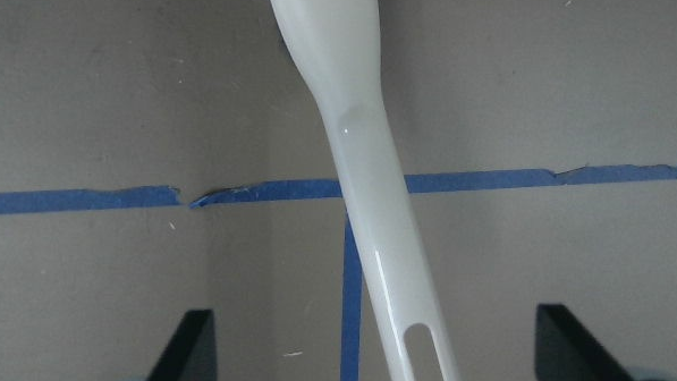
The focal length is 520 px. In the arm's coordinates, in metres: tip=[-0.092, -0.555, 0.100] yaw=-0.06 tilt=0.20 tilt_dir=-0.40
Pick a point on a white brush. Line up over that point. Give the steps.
White brush: pixel (332, 26)
Going straight down, the gripper lands at: (320, 216)
Gap right in the image ≈ -0.004 m
Gap up in the image ≈ 0.090 m
Image right, in the arm's axes = (cos(yaw), sin(yaw)) = (cos(-0.06), sin(-0.06)) = (0.998, -0.060)
Image up, in the arm's axes = (-sin(yaw), cos(yaw)) = (0.060, 0.998)
Move = gap right · image right + gap up · image up = -0.004 · (0.998, -0.060) + 0.090 · (0.060, 0.998) = (0.001, 0.090) m
Target = tip + move = (-0.092, -0.555) + (0.001, 0.090) = (-0.091, -0.465) m
Length of the move = √(0.001² + 0.090²) = 0.090 m
Lined up before the move (within 0.02 m)? 0.090 ≥ 0.02, so no
